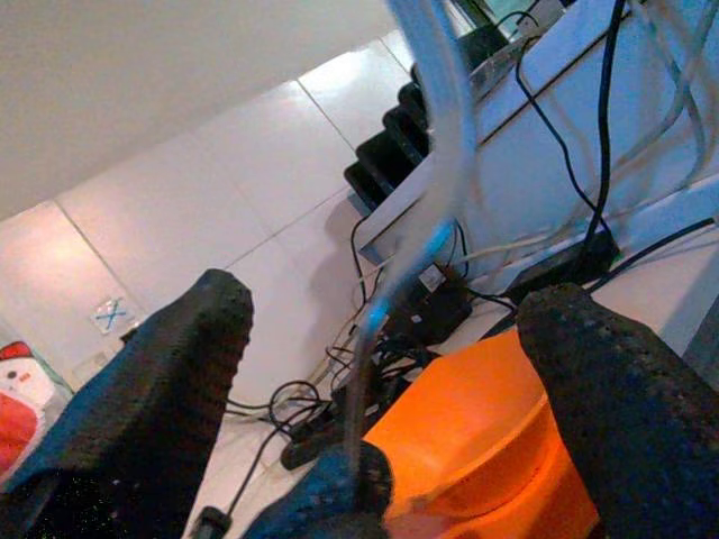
Does the camera see point x=345, y=182 at a greater distance than point x=109, y=486?
Yes

Does the camera see point x=119, y=382 at a greater distance than point x=371, y=261?
No

Does the camera see point x=648, y=225 at a greater distance than point x=190, y=149?
No

What's the spatial distance between point x=648, y=225 and point x=345, y=182? Tell me briefly.
Straight line: 60.6 centimetres.

I want to know how far point x=530, y=235 is from the camera. Tell me briefly.
58.5 centimetres, roughly.

Checking: how far is point x=190, y=149 from point x=530, y=235? Tell me briefly.
About 64.7 centimetres apart.

